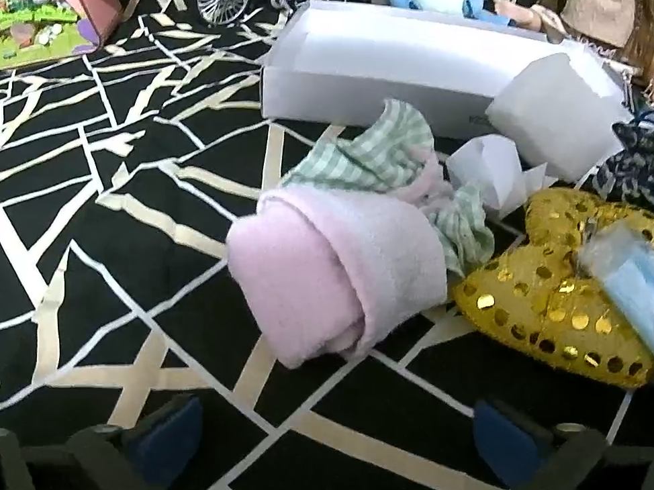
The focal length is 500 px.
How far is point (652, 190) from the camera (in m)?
0.197
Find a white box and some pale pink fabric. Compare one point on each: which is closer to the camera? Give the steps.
White box: pixel (435, 73), depth ~ 39.2 cm
Pale pink fabric: pixel (330, 270), depth ~ 15.8 cm
Compare the depths: 15.8 < 39.2
Closer to the camera: pale pink fabric
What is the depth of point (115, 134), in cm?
28.8
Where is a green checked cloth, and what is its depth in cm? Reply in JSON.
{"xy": [394, 152], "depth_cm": 19.4}
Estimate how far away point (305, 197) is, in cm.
16.7
